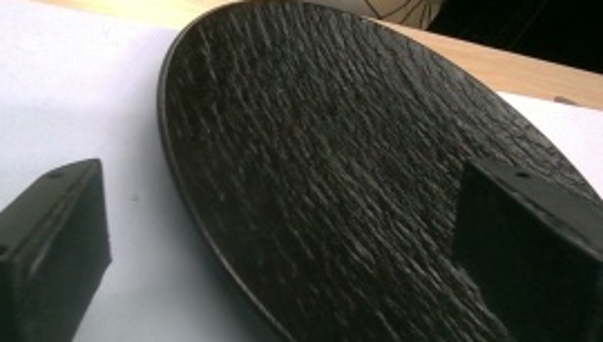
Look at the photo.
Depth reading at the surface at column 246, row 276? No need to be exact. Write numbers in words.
One hundred twenty-four millimetres
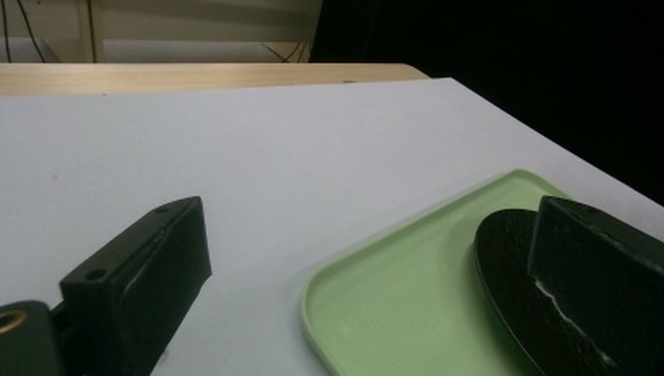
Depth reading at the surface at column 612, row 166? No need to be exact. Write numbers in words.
Nine hundred fifty-seven millimetres
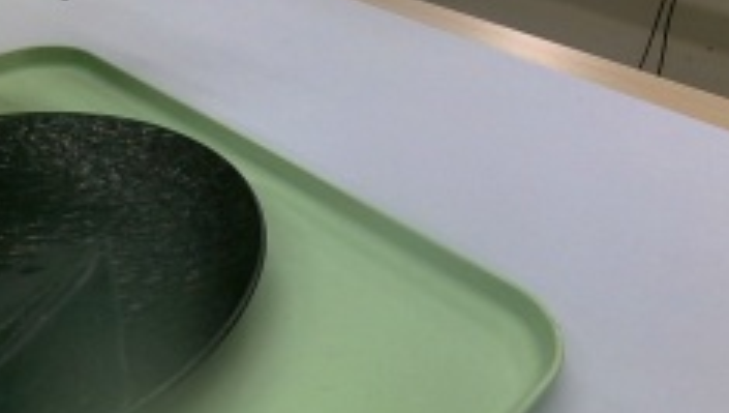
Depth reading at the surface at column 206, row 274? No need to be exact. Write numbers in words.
Two hundred fifty-seven millimetres
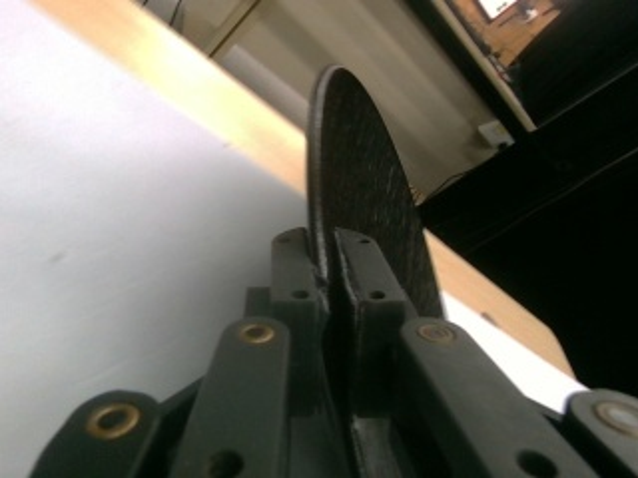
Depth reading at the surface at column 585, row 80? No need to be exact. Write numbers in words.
One thousand five hundred twenty-one millimetres
